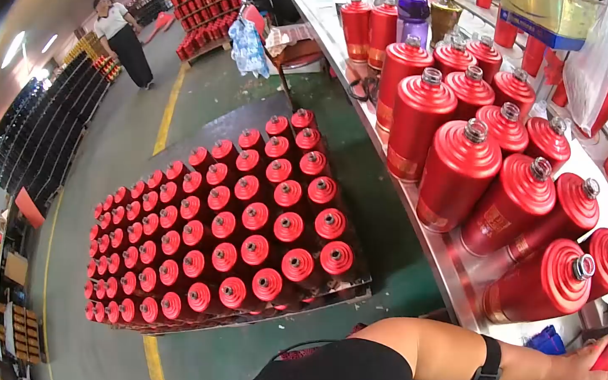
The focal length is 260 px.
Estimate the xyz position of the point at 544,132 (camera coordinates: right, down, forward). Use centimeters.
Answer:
(32.0, -9.2, 23.2)

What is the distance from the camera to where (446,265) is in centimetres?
33.2

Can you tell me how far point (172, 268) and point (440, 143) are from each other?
2.408 ft

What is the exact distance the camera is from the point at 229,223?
70.5cm

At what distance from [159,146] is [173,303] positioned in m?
1.463

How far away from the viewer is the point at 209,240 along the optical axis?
1.269m

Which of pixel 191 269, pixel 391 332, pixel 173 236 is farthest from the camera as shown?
pixel 173 236

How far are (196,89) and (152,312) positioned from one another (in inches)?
73.33

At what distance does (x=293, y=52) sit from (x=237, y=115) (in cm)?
52.7

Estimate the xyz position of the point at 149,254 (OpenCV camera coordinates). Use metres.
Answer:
(-0.506, 0.188, 0.709)

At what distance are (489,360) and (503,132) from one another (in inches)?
11.14

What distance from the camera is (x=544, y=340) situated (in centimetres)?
20.8

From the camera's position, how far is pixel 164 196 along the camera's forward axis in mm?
818

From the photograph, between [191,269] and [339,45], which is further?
[339,45]

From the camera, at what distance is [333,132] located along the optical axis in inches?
64.50

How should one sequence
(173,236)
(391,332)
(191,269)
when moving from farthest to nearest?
(173,236)
(191,269)
(391,332)

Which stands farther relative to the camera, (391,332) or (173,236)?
(173,236)

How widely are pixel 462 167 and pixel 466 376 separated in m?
0.238

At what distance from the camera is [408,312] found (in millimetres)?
864

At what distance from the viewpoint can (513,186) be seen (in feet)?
0.691

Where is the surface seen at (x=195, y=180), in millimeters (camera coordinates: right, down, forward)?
(-371, -38, 827)

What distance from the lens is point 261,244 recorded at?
2.122ft
